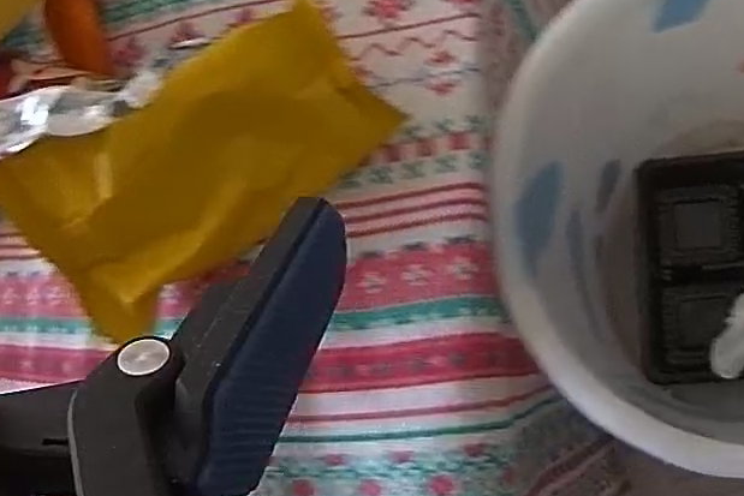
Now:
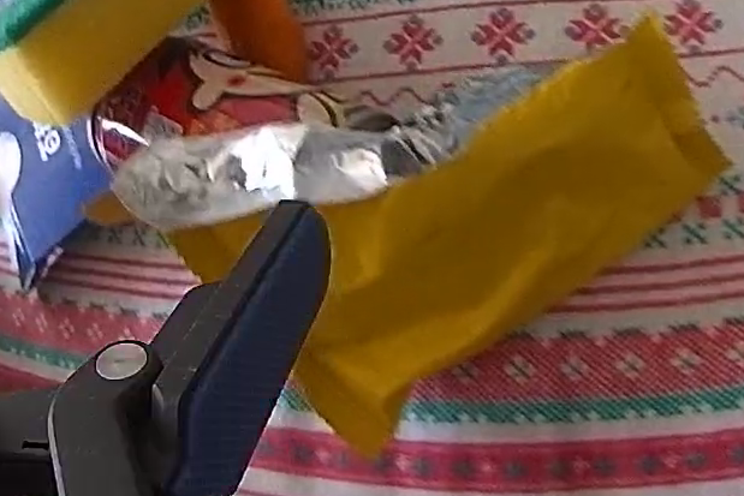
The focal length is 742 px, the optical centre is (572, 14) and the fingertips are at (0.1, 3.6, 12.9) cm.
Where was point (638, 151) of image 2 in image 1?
[304, 100]
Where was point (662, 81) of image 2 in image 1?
[321, 42]
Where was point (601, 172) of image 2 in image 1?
[275, 116]
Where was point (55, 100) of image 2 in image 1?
out of view
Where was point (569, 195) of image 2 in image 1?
[254, 135]
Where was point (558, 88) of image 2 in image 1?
[224, 46]
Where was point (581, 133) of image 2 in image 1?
[243, 82]
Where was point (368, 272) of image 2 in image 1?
[103, 194]
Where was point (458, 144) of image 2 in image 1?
[155, 94]
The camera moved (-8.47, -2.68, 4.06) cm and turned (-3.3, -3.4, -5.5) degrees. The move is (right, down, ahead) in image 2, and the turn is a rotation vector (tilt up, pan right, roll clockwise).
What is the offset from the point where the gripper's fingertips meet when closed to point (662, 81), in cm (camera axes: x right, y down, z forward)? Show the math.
Same point in image 1: (321, 42)
Lens distortion: small
Corrected for the turn = (321, 42) rotated by (3.3, 3.4, 5.5) degrees = (370, -22)
Disparity in x = 370 - 662 = -292 px
Pixels from centre = 370 - 572 = -202 px
Depth = (focal length * move right - pixels from centre * move ahead) / disparity = (742 * (-8.47) - (-202) * 4.06) / (-292) = (-6284.74 - (-820.12)) / (-292) = -5464.62 / (-292) = 18.7 cm
Right of the camera = (x - centre x) * depth / focal length = (662 - 572) * 18.7 / 742 = 2.3 cm
Down from the camera = (y - centre y) * depth / focal length = (81 - 14) * 18.7 / 742 = 1.7 cm
From the fingertips = (right, down, depth) - fingertips = (2.3, 1.7, 18.7) - (0.1, 3.6, 12.9) = (2.2, -1.9, 5.8) cm
If I closed now, would that point be between the fingertips? no
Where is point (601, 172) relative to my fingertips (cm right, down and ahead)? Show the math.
Same point in image 1: (275, 116)
Lens distortion: too large to triangulate
Depth ~ 17.0 cm
Right of the camera = (x - centre x) * depth / focal length = (601 - 572) * 17.0 / 742 = 0.7 cm
Down from the camera = (y - centre y) * depth / focal length = (172 - 14) * 17.0 / 742 = 3.6 cm
From the fingertips = (right, down, depth) - fingertips = (0.7, 3.6, 17.0) - (0.1, 3.6, 12.9) = (0.6, 0.0, 4.1) cm
If I closed now, would that point be between the fingertips? no
